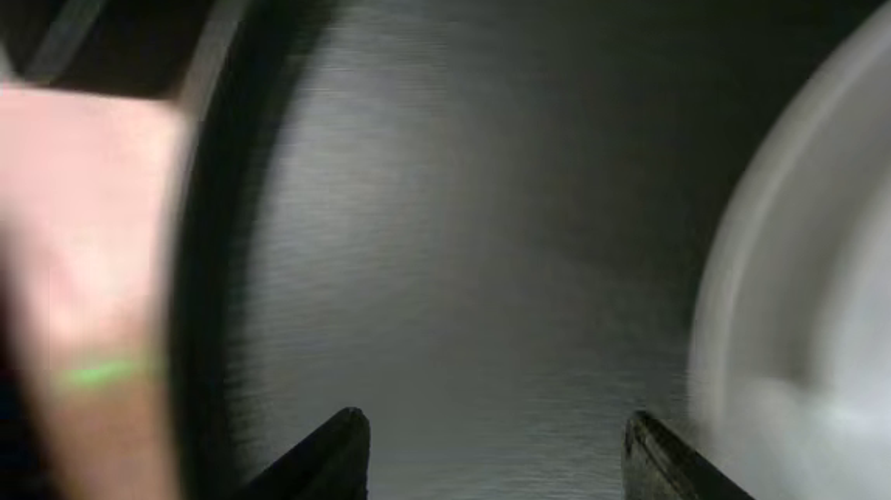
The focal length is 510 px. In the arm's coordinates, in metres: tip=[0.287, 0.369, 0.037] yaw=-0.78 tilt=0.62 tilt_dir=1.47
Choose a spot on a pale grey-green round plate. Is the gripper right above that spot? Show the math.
Pale grey-green round plate: pixel (870, 283)
Going straight down, the gripper lands at: (558, 388)
Offset right in the image ≈ 0.068 m
Offset up in the image ≈ 0.029 m
Image right, in the arm's axes = (cos(yaw), sin(yaw)) = (cos(-0.78), sin(-0.78)) = (0.711, -0.703)
Image up, in the arm's axes = (-sin(yaw), cos(yaw)) = (0.703, 0.711)
Move = offset right × image right + offset up × image up = 0.068 × (0.711, -0.703) + 0.029 × (0.703, 0.711) = (0.069, -0.027) m
Goal = tip + move = (0.287, 0.369) + (0.069, -0.027) = (0.356, 0.342) m
Distance to move = √(0.069² + (-0.027)²) = 0.074 m
Lined up (within 0.02 m)? 0.074 ≥ 0.02, so no
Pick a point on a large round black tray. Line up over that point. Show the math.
Large round black tray: pixel (466, 205)
Going straight down, the gripper lands at: (558, 388)
Offset right in the image ≈ -0.027 m
Offset up in the image ≈ 0.050 m
Image right, in the arm's axes = (cos(yaw), sin(yaw)) = (cos(-0.78), sin(-0.78)) = (0.711, -0.703)
Image up, in the arm's axes = (-sin(yaw), cos(yaw)) = (0.703, 0.711)
Move = offset right × image right + offset up × image up = -0.027 × (0.711, -0.703) + 0.050 × (0.703, 0.711) = (0.016, 0.055) m
Goal = tip + move = (0.287, 0.369) + (0.016, 0.055) = (0.303, 0.424) m
Distance to move = √(0.016² + 0.055²) = 0.057 m
Lined up before the move (within 0.02 m)? 0.057 ≥ 0.02, so no
